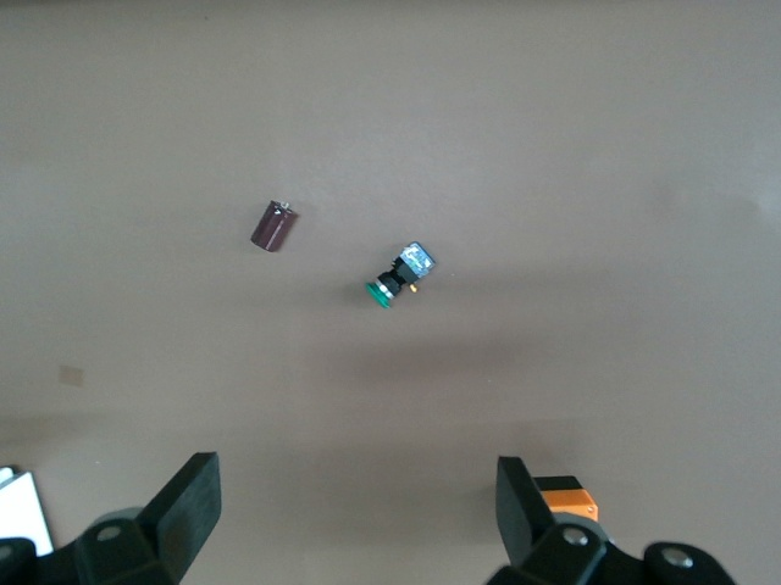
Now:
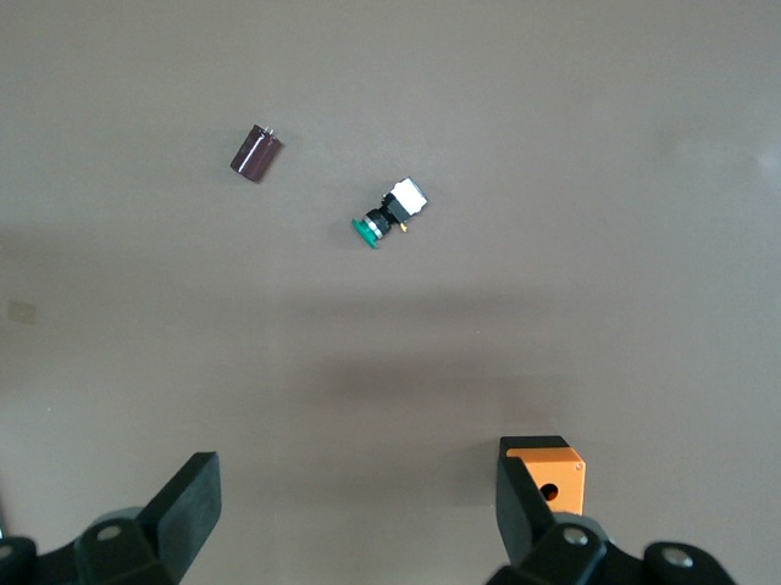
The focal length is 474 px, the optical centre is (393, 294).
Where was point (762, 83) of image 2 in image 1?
[757, 132]
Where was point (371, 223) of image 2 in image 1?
[382, 286]
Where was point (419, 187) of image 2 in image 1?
[426, 250]
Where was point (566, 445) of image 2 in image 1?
[579, 486]
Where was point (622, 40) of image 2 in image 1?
[616, 100]
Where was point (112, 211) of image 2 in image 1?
[147, 283]
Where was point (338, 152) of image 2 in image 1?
[349, 220]
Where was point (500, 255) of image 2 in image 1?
[507, 308]
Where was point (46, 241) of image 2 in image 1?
[90, 313]
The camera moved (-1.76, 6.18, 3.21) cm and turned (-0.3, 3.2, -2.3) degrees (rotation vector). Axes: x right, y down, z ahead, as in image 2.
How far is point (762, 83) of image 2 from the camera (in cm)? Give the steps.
Match in image 1: (757, 132)
Lens distortion: small
With the camera's turn undone = (757, 132) rotated by (0.3, -3.2, 2.3) degrees = (723, 149)
Shift in y = 149 - 83 = 66 px
Pixels from centre = 149 - 294 = -145 px
Depth = (focal length * move down - pixels from centre * move ahead) / shift = (474 * 6.18 - (-145) * 3.21) / 66 = (2929.32 - (-465.45)) / 66 = 3394.77 / 66 = 51.4 cm
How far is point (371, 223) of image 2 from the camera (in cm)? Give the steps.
Match in image 1: (382, 286)
Lens distortion: small
With the camera's turn undone = (382, 286) rotated by (0.3, -3.2, 2.3) degrees = (356, 283)
Shift in y = 283 - 223 = 60 px
Pixels from centre = 283 - 294 = -11 px
Depth = (focal length * move down - pixels from centre * move ahead) / shift = (474 * 6.18 - (-11) * 3.21) / 60 = (2929.32 - (-35.31)) / 60 = 2964.63 / 60 = 49.4 cm
